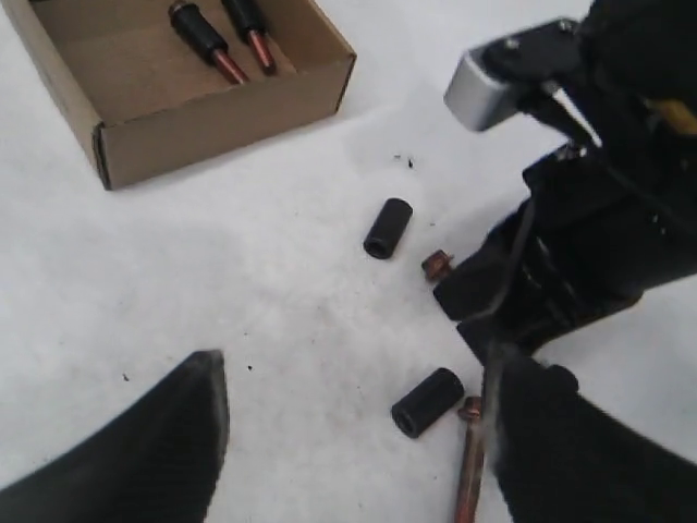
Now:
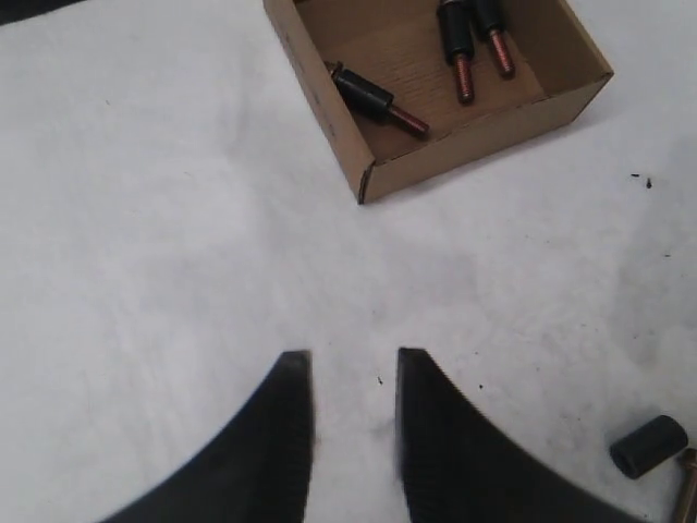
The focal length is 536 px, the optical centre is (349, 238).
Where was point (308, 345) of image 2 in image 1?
[32, 348]
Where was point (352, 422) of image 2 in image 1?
[89, 429]
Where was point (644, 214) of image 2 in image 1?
[407, 189]
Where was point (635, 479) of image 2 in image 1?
[417, 440]
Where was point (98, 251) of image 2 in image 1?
out of view
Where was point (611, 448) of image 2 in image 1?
[392, 411]
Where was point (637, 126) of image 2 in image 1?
[395, 116]
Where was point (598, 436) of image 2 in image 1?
[379, 401]
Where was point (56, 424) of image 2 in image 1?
out of view
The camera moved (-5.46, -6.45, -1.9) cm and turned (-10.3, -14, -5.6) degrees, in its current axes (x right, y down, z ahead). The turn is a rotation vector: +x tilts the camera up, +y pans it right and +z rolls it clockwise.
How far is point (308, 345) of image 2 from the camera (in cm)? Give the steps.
Match in image 1: (32, 348)
Lens distortion: small
Corrected for the turn = (32, 348) rotated by (10.3, 14, 5.6) degrees = (189, 222)
Parallax in y = 222 - 345 = -123 px
Pixels from centre = 222 - 238 = -16 px
Depth = (focal length * move down - pixels from centre * move ahead) / parallax = (536 * (-6.45) - (-16) * (-1.9)) / (-123) = (-3457.2 - 30.4) / (-123) = -3487.6 / (-123) = 28.4 cm
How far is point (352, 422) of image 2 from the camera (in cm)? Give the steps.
Match in image 1: (89, 429)
Lens distortion: small
Corrected for the turn = (89, 429) rotated by (10.3, 14, 5.6) degrees = (233, 298)
Parallax in y = 298 - 422 = -124 px
Pixels from centre = 298 - 238 = 60 px
Depth = (focal length * move down - pixels from centre * move ahead) / parallax = (536 * (-6.45) - 60 * (-1.9)) / (-124) = (-3457.2 - (-114)) / (-124) = -3343.2 / (-124) = 27.0 cm
